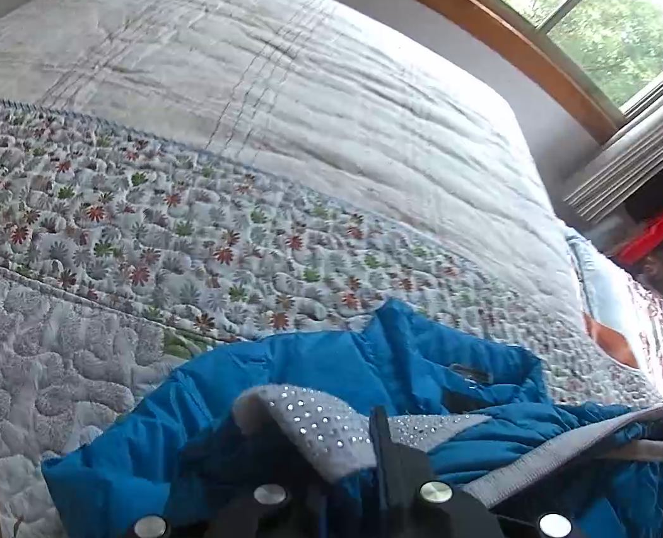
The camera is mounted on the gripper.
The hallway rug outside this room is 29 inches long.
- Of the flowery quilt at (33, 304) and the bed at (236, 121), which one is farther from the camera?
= bed
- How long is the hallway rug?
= The hallway rug is 29 inches long.
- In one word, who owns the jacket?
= Unknown
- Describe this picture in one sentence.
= A gripper is over a piece of clothing lying on a bed with patterned bedding, near a window.
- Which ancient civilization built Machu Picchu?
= The Inca
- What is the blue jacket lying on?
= A quilt on a bed
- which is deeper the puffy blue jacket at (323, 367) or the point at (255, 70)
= point at (255, 70)
